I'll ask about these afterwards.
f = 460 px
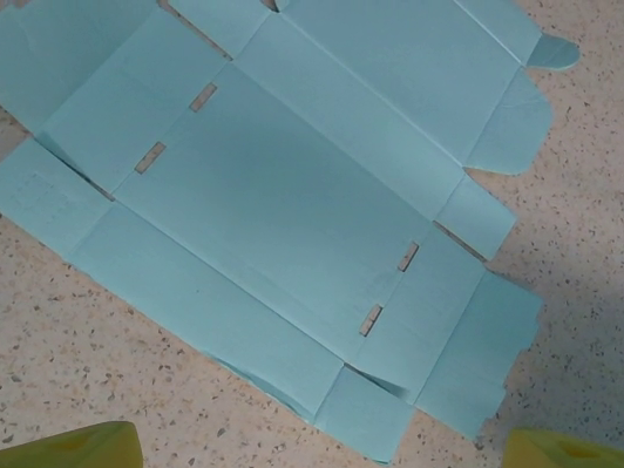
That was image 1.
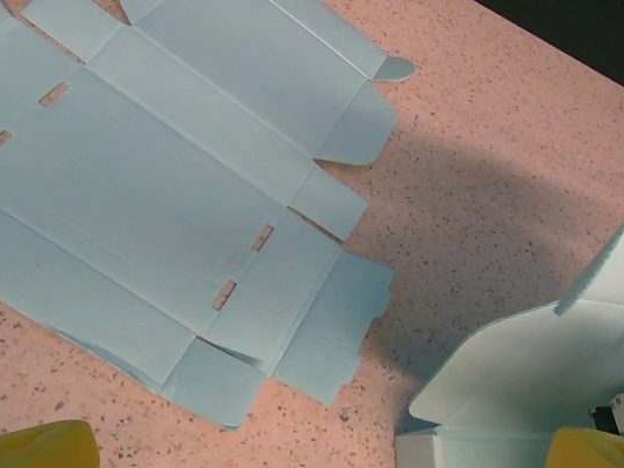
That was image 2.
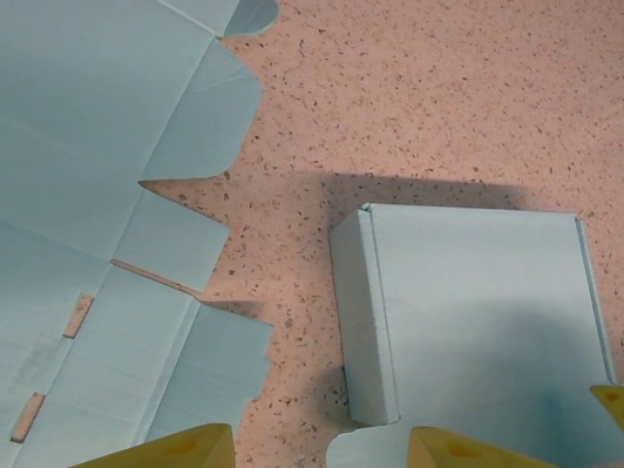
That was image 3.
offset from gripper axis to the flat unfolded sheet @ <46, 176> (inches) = left: 5.0 and up: 0.8
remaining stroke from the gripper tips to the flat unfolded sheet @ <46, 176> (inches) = 5.4
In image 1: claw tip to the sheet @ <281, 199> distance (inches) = 7.0
